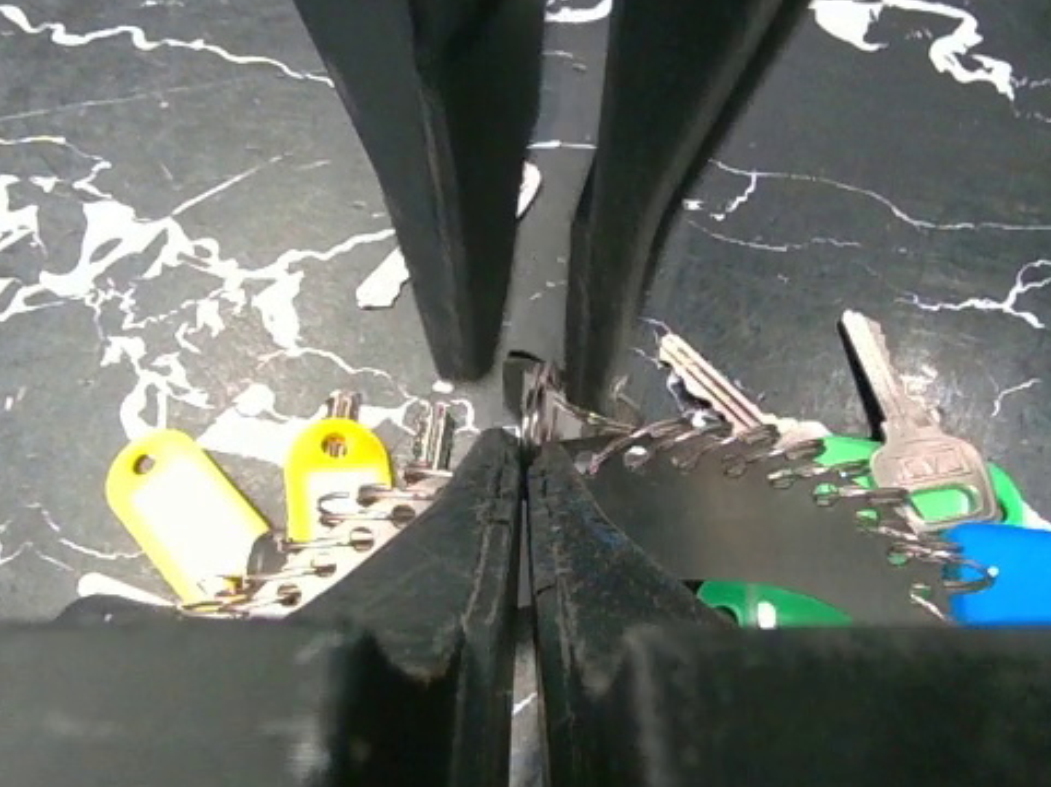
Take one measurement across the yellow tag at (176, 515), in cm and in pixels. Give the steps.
Actual size ≈ 2.2 cm
Edges: (140, 544), (225, 476)
Apparent size = √((225 − 140)² + (544 − 476)²) = 109 px
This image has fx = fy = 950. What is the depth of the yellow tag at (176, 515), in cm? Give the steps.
Distance from the camera = focal length × actual size / apparent size = 950 × 2.2 / 109 = 19.2 cm
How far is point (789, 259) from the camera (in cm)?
21.9
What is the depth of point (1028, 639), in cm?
3.3
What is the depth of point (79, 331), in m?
0.226
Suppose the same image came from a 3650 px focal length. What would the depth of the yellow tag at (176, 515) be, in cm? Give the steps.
Distance from the camera = focal length × actual size / apparent size = 3650 × 2.2 / 109 = 73.7 cm
